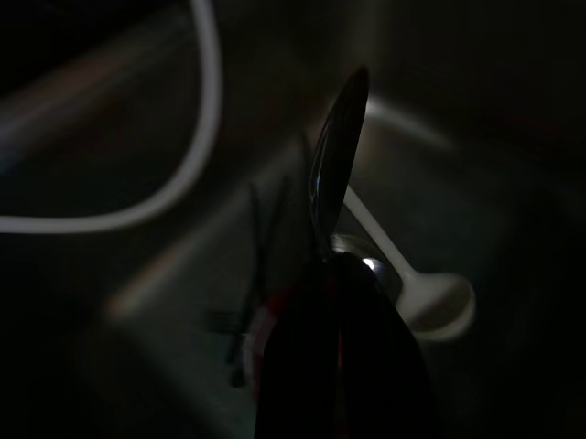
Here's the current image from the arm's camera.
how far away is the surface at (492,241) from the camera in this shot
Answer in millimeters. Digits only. 377
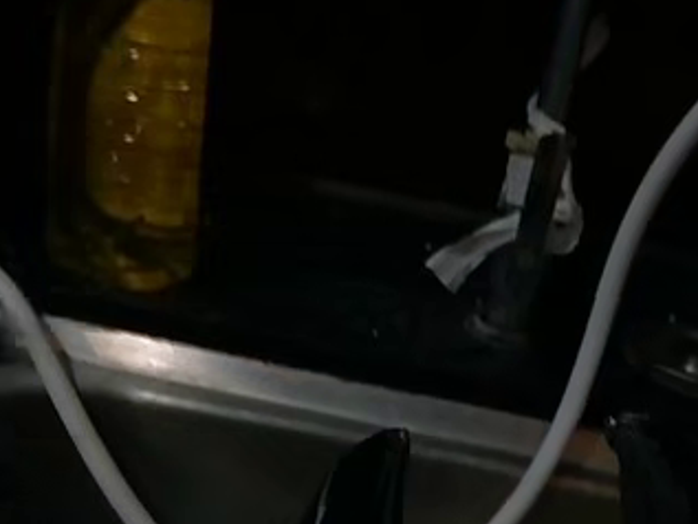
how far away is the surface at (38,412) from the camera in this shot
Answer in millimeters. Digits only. 406
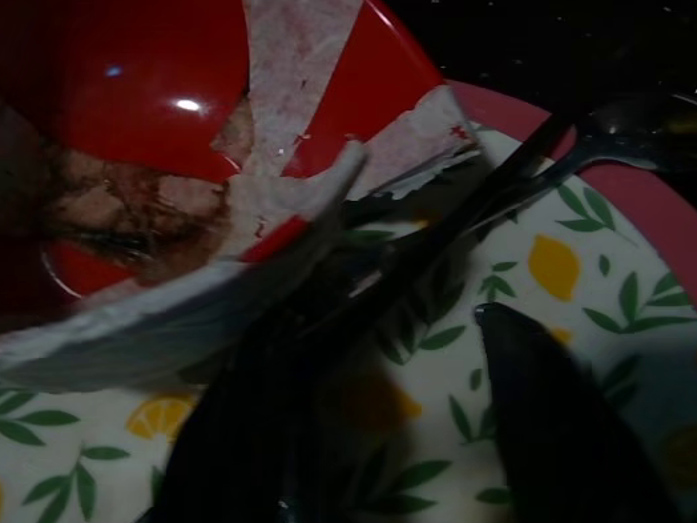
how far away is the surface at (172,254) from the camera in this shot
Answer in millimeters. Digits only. 152
